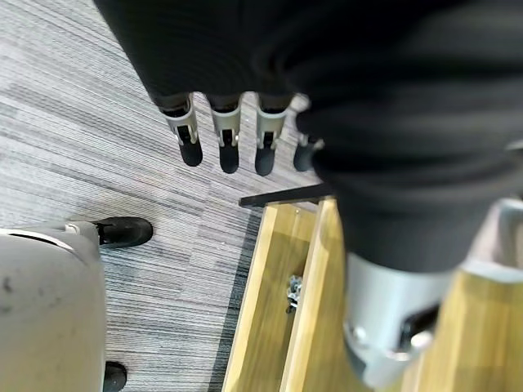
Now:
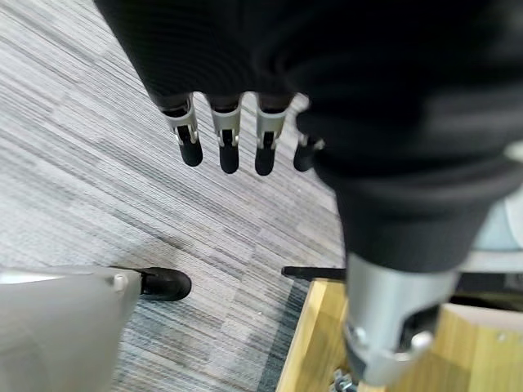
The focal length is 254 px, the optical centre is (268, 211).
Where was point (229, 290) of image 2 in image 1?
[191, 227]
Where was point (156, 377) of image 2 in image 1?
[136, 311]
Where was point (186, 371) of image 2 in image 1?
[163, 302]
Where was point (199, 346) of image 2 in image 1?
[171, 280]
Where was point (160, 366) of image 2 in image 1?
[138, 301]
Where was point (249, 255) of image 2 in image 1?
[205, 192]
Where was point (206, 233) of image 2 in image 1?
[158, 176]
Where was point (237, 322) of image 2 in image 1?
[203, 254]
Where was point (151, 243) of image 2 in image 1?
[101, 194]
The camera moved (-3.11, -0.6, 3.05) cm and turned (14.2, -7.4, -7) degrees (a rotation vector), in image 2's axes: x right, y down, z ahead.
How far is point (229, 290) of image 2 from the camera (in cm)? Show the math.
Match in image 1: (191, 227)
Lens distortion: small
Corrected for the turn = (191, 227) rotated by (-14.2, 7.4, 7) degrees = (218, 283)
Shift in x = 218 − 229 = -11 px
Pixels from centre = 218 − 268 = -50 px
Depth = (focal length × move right − pixels from centre × move ahead) / shift = (254 × (-3.11) − (-50) × 3.05) / (-11) = (-789.94 − (-152.5)) / (-11) = -637.44 / (-11) = 57.9 cm
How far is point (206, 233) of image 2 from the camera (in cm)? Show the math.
Match in image 1: (158, 176)
Lens distortion: small
Corrected for the turn = (158, 176) rotated by (-14.2, 7.4, 7) degrees = (197, 229)
Shift in x = 197 − 206 = -9 px, too small to triangulate
Estimated depth ≈ 59.0 cm
